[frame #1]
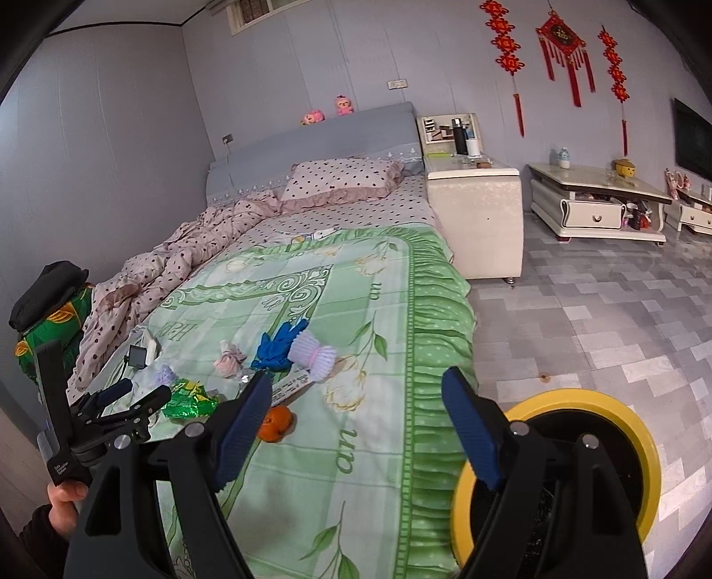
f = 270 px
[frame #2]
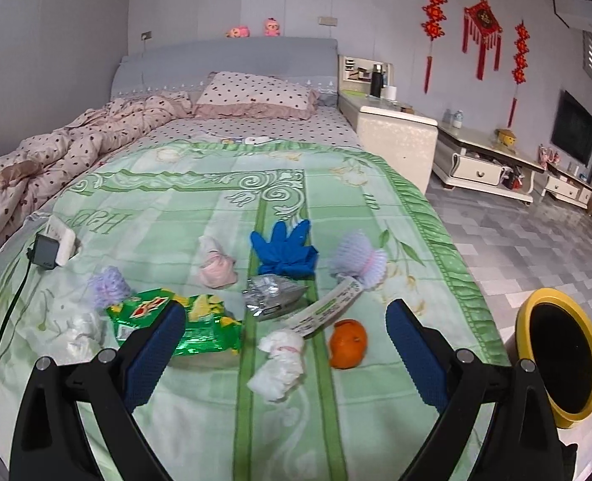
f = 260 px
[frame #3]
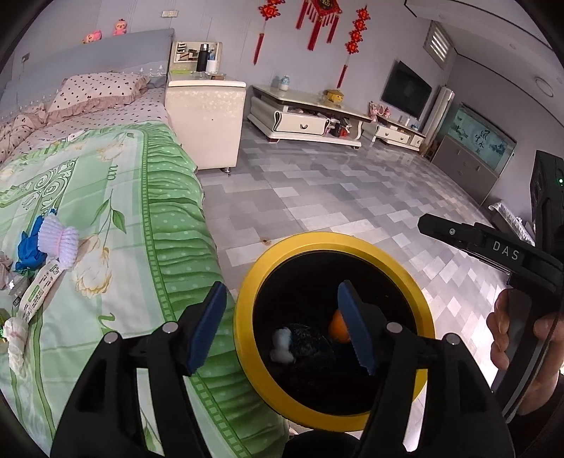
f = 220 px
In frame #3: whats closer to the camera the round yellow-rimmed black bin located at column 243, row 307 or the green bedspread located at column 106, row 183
the round yellow-rimmed black bin

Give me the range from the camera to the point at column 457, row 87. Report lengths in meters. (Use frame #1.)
1.57 m

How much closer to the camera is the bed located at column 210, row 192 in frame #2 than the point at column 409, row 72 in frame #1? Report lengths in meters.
1.02 m

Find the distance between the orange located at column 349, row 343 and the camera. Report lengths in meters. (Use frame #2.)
0.26 m

